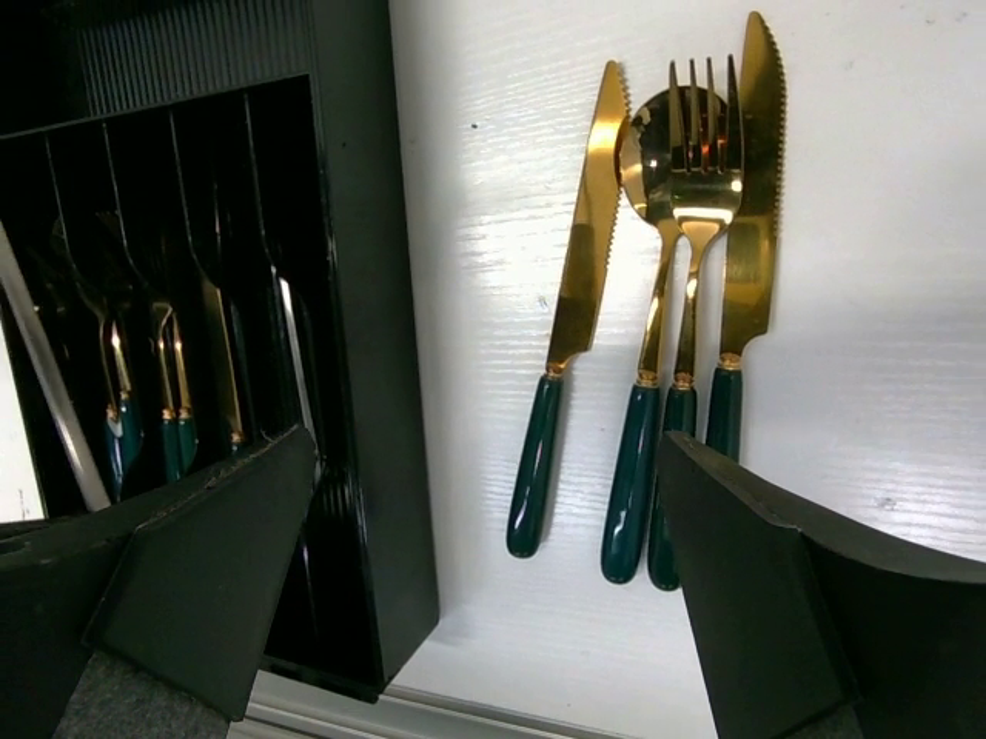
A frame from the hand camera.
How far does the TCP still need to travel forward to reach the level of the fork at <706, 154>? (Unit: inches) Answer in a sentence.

The remaining forward travel before the fingers are even with the fork at <706, 154> is 3.9 inches.

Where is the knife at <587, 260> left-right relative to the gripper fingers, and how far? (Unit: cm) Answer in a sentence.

The horizontal offset in the image from the tool tip to the knife at <587, 260> is 3.6 centimeters right.

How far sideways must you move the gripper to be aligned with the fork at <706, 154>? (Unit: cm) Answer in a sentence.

The lateral move that lines the hand up with the fork at <706, 154> is 7.1 centimeters right.

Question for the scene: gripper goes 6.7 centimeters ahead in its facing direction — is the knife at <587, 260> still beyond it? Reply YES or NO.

YES

